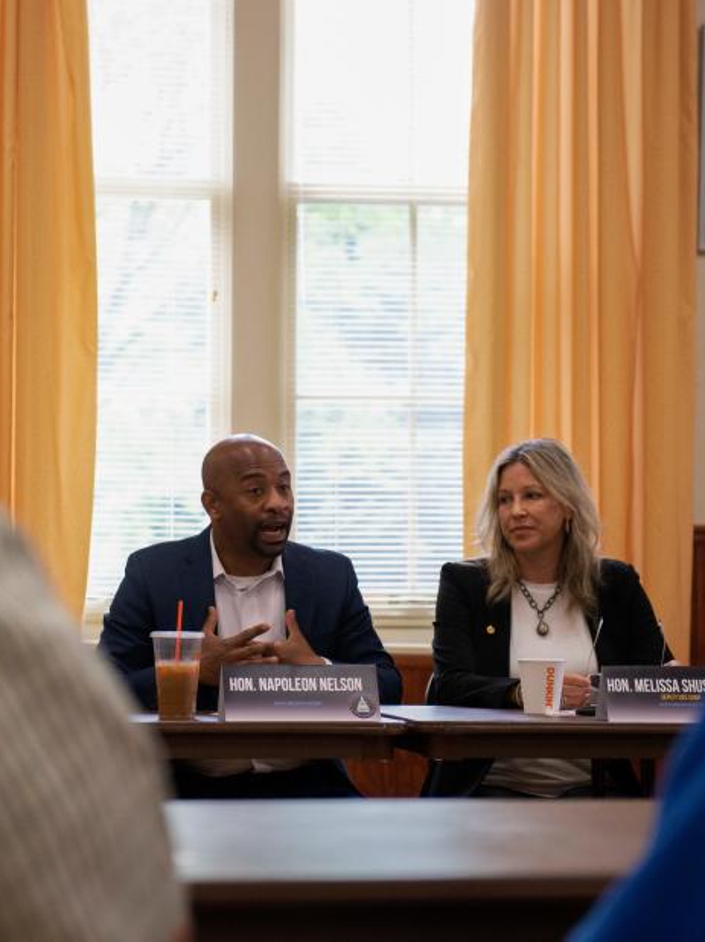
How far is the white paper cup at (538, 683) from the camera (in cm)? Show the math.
Endpoints: (541, 659), (541, 715)
True size ≈ 12.2 cm
Apparent size = 715 − 659 = 56 px
Focal length ≈ 1600 px
Depth = focal length × true size / apparent size = 1600 × 12.2 / 56 = 348.6 cm
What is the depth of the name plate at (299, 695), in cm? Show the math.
Endpoints: (219, 693), (379, 693)
True size ≈ 33.4 cm
Apparent size = 379 − 219 = 160 px
Depth = focal length × true size / apparent size = 1600 × 33.4 / 160 = 334.0 cm
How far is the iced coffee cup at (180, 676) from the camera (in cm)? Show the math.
Endpoints: (177, 630), (177, 720)
True size ≈ 18.4 cm
Apparent size = 720 − 630 = 90 px
Depth = focal length × true size / apparent size = 1600 × 18.4 / 90 = 327.1 cm
